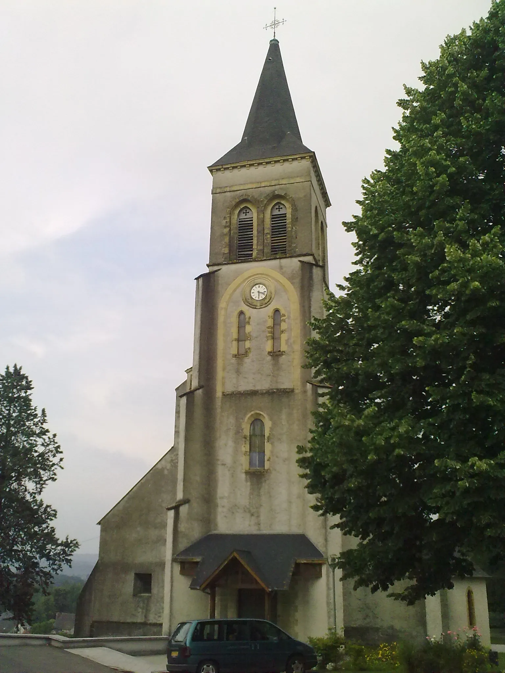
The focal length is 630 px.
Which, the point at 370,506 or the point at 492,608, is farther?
the point at 492,608

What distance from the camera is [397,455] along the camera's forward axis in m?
10.8

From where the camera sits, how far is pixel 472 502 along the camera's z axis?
10375 mm

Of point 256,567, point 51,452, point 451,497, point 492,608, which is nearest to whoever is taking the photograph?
point 451,497

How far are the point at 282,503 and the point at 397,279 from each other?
12.5m

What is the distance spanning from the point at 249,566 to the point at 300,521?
120 inches

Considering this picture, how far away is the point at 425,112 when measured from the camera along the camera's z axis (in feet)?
45.0

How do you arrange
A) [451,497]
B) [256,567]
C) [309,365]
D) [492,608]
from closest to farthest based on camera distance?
[451,497], [309,365], [256,567], [492,608]

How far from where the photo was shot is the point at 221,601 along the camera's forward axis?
21312mm

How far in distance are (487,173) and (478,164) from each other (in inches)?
13.9

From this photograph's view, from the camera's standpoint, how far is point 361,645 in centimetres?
1783

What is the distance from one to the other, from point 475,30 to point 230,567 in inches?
644

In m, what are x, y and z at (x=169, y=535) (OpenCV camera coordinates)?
(-2.97, 7.08, 22.30)

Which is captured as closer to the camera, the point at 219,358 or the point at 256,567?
the point at 256,567

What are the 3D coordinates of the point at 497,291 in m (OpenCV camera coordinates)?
(4.15, -0.77, 10.60)

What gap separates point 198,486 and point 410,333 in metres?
13.5

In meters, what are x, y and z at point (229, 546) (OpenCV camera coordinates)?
(-0.77, 7.22, 21.53)

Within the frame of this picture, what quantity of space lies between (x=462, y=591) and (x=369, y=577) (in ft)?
42.3

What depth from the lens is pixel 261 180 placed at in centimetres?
2758

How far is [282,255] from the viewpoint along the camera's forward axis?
2594 cm

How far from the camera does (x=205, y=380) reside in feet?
80.7

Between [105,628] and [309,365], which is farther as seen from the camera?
[105,628]

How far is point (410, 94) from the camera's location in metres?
14.5
